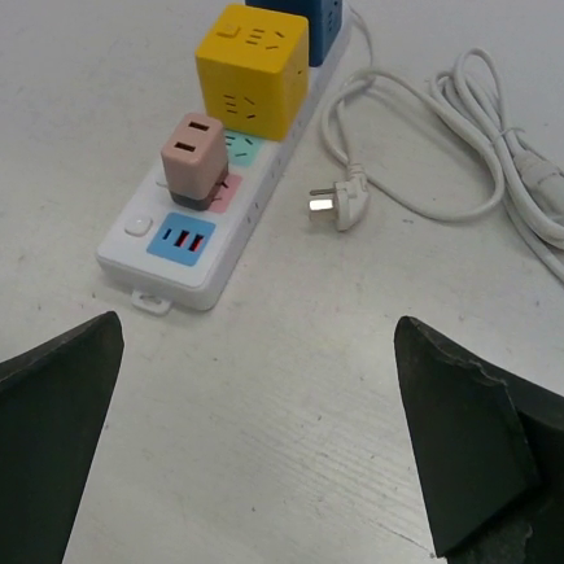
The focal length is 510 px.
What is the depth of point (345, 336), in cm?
30.7
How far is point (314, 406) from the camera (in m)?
0.286
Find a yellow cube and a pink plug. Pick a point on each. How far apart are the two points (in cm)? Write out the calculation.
Yellow cube: at (253, 56), depth ≈ 31.4 cm
Pink plug: at (195, 154), depth ≈ 29.2 cm
Difference across the image ≈ 7.4 cm
Depth difference = 31.4 - 29.2 = 2.2 cm
Distance = sqrt(difference across the image^2 + depth difference^2) = sqrt(7.4^2 + 2.2^2) = 7.7 cm
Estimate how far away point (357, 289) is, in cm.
32.3
